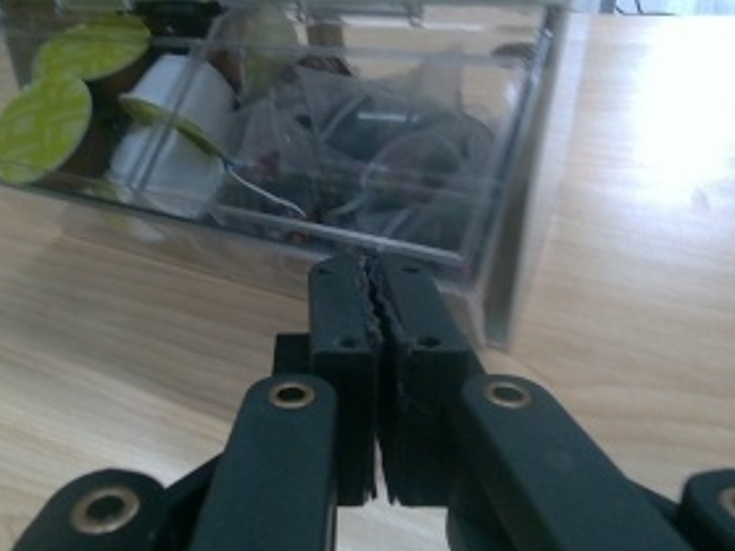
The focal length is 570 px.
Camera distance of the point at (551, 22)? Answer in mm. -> about 179 millimeters
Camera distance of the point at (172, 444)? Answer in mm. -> about 220 millimeters
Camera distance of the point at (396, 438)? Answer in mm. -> about 80 millimeters
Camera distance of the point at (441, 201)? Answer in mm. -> about 205 millimeters
